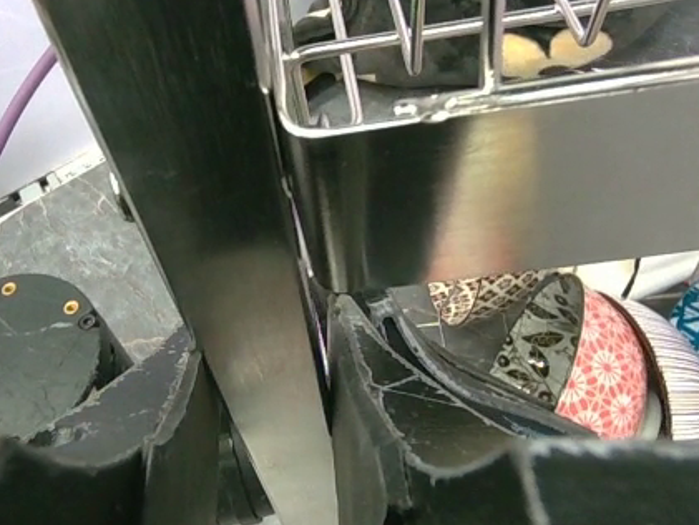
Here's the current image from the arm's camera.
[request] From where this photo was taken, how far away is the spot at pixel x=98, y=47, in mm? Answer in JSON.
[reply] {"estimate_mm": 60}
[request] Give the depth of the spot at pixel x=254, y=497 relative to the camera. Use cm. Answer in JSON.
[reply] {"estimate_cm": 22}
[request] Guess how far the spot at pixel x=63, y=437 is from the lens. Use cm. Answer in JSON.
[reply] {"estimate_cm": 7}
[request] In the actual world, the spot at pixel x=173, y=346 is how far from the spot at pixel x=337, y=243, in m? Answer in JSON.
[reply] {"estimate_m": 0.04}
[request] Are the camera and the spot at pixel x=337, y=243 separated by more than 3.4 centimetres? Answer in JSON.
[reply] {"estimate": true}
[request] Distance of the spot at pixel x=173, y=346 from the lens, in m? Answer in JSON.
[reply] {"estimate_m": 0.11}
